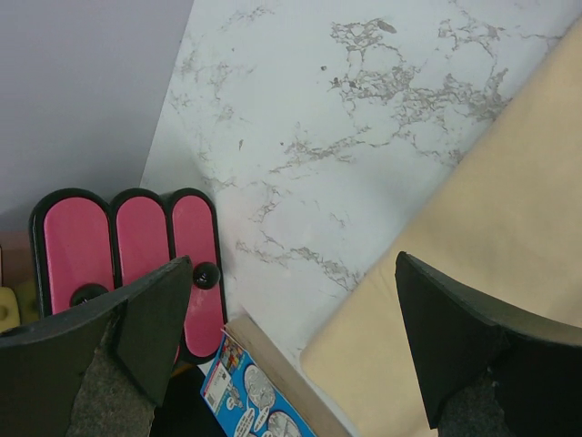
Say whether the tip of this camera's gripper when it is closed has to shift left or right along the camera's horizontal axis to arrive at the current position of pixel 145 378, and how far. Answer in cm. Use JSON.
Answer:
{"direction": "left", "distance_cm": 4.3}

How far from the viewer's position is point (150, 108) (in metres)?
0.482

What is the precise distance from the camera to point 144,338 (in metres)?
0.104

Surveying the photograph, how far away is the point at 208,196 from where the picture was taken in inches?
17.03

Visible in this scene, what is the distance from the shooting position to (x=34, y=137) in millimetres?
410

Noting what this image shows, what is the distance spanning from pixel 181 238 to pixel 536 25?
34.7 cm

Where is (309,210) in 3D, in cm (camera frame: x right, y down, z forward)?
(1.2, -0.9, 33.4)

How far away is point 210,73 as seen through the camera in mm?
416

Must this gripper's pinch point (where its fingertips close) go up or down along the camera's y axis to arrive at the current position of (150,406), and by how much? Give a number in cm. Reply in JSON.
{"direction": "down", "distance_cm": 3.9}

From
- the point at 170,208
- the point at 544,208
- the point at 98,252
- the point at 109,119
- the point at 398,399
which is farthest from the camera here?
the point at 109,119

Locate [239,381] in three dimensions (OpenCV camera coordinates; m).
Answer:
(-0.061, 0.172, 0.380)

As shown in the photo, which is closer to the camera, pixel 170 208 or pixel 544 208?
pixel 544 208

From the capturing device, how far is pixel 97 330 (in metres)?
0.080

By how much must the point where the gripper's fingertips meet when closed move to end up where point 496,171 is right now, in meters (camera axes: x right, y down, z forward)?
(0.130, -0.050, 0.077)

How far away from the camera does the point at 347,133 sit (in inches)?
11.85

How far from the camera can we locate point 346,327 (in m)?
0.304

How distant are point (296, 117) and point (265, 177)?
0.069m

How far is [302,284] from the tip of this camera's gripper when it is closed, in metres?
0.201

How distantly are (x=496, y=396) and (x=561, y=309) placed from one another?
17.6cm

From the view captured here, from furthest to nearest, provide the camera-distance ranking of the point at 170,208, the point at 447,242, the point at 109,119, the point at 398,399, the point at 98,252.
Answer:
the point at 109,119 > the point at 170,208 > the point at 98,252 > the point at 398,399 > the point at 447,242

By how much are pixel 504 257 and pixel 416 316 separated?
13.6 cm

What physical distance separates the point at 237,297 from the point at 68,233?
18.4 cm

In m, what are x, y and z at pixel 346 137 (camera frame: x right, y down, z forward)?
(0.042, -0.070, 0.303)

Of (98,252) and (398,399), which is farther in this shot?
(98,252)

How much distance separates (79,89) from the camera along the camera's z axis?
40.9 cm

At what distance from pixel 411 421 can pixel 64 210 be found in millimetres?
331

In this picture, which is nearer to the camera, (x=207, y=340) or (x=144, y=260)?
(x=144, y=260)
